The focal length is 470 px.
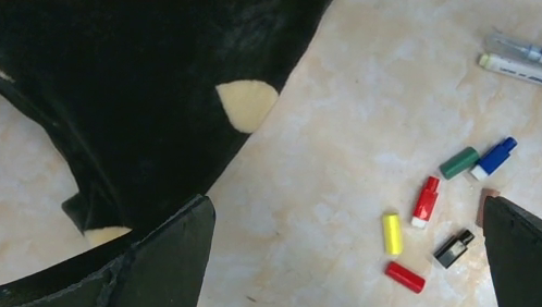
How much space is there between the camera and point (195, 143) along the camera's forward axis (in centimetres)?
32.9

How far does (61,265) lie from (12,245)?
14.67 inches

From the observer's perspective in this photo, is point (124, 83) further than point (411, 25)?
No

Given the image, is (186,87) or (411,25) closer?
(186,87)

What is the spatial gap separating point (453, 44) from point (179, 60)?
0.698 feet

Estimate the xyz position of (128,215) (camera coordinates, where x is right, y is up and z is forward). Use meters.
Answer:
(-0.097, -0.043, 0.348)

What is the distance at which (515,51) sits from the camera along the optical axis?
0.342 meters

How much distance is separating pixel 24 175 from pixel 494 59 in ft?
1.304

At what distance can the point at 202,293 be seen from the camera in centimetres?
39.0

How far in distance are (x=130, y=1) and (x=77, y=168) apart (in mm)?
158

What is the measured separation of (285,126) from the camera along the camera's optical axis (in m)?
0.383

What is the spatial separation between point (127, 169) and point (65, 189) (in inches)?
5.08

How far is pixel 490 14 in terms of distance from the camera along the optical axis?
13.87 inches

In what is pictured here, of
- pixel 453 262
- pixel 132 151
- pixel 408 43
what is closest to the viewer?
pixel 132 151

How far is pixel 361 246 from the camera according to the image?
36.5 cm

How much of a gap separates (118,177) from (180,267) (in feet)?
0.689

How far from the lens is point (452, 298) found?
0.347 m

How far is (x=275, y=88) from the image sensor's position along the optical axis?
0.371m

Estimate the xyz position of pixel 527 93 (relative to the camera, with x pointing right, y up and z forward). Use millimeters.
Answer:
(201, 48, 343)

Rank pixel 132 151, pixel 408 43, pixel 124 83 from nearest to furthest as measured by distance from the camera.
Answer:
pixel 124 83 < pixel 132 151 < pixel 408 43

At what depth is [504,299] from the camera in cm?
12.1

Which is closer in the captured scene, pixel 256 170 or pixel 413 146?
pixel 413 146

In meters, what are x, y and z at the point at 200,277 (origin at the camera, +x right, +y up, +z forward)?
(-0.020, -0.036, 0.142)
